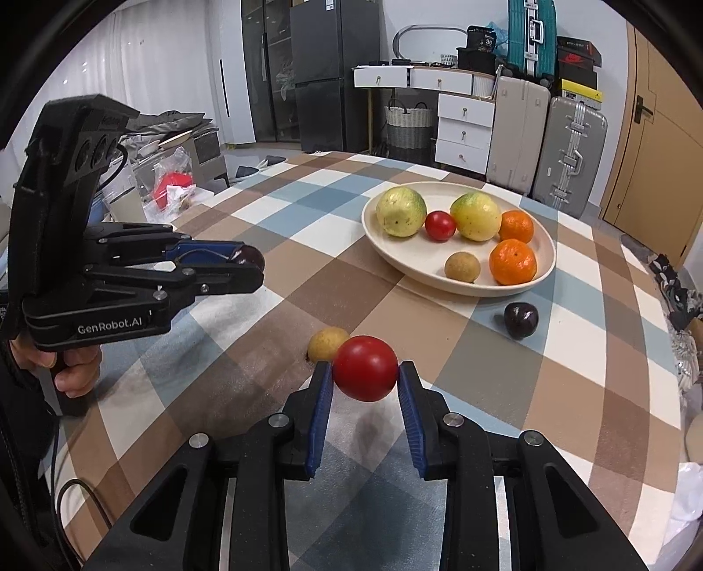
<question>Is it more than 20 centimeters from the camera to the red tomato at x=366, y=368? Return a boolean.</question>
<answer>false</answer>
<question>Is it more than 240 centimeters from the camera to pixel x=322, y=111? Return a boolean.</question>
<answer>false</answer>
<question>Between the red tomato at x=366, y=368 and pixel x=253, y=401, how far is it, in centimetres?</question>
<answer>8.6 centimeters</answer>
